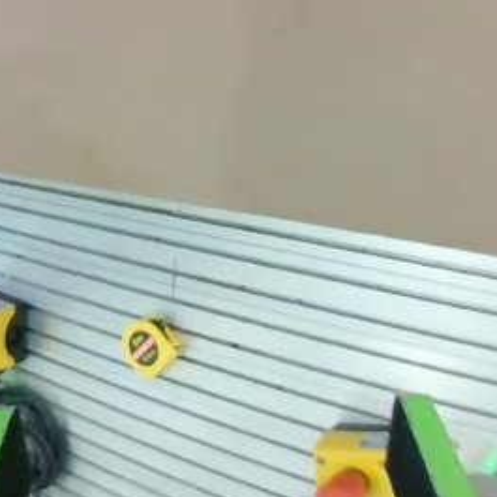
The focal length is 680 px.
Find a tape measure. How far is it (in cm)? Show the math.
Location: (149, 340)
Opposite edges: (129, 325), (169, 365)
Size in the image = sqrt((169 - 129)^2 + (365 - 325)^2) = 57 px
Actual size ≈ 6.0 cm
Depth = focal length * actual size / size in the image = 680 * 6.0 / 57 = 71.6 cm
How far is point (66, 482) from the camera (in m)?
0.847
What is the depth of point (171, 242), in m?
0.693
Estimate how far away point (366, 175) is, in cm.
43.2
